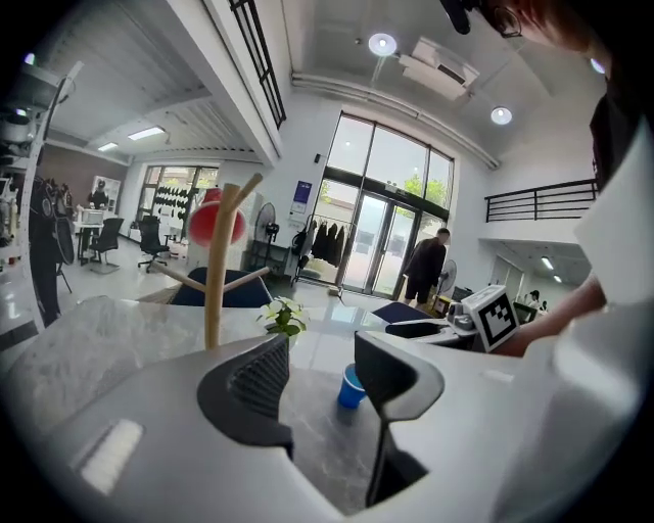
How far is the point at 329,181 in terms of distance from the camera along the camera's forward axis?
3338 millimetres

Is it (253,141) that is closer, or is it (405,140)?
(253,141)

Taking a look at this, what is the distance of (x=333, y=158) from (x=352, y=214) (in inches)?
55.43

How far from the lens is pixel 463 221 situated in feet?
10.752

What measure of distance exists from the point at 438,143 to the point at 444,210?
6.437 ft

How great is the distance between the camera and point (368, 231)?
3554 mm

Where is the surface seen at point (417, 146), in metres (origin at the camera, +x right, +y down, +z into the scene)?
(2.682, -3.132, 3.351)

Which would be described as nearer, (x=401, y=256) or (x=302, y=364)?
(x=302, y=364)

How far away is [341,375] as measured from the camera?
0.324 m

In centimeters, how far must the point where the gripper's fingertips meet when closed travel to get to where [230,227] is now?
14.7

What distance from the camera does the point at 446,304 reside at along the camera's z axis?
2.829m

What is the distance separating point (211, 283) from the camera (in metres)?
0.152

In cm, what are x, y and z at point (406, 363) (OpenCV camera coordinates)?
(3.3, 4.1, 4.9)

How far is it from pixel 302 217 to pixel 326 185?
97.9cm

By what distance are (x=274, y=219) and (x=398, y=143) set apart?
3.797m

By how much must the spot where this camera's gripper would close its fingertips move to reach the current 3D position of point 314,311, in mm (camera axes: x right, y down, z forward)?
(-41, 178, 536)

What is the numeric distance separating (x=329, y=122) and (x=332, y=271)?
363.2 cm

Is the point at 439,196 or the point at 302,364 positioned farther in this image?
the point at 439,196

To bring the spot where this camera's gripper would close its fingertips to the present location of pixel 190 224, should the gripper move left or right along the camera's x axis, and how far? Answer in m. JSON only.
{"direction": "left", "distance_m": 0.162}

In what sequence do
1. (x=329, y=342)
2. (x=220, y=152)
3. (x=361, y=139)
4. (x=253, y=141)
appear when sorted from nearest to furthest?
(x=329, y=342) < (x=253, y=141) < (x=220, y=152) < (x=361, y=139)

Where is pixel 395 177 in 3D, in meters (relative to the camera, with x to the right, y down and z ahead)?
(1.868, -2.038, 3.405)

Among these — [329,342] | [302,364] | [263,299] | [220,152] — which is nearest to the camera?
[302,364]

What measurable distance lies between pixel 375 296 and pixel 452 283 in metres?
2.003

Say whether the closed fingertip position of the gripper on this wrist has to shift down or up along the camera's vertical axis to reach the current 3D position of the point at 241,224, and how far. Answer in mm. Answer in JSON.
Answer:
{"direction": "up", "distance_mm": 99}

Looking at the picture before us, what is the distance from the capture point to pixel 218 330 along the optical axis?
16.5 cm

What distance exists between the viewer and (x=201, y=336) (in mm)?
309

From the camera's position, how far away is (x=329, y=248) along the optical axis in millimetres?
2988
